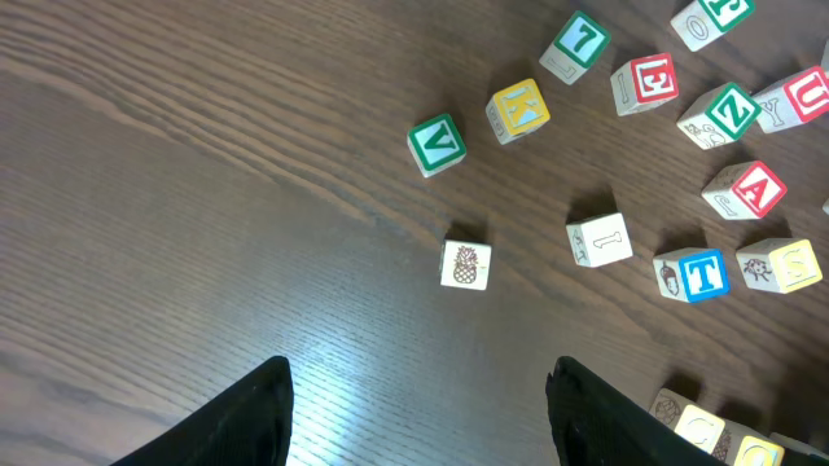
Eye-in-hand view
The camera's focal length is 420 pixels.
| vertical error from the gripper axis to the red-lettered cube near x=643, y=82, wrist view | 1.6 in up |
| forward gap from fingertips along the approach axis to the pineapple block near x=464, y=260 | 6.7 in |
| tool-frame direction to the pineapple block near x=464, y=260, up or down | Down |
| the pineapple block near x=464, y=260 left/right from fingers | 1.2 in to the right |
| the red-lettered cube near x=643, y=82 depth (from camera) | 11.0 in |
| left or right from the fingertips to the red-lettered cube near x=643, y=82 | Right |
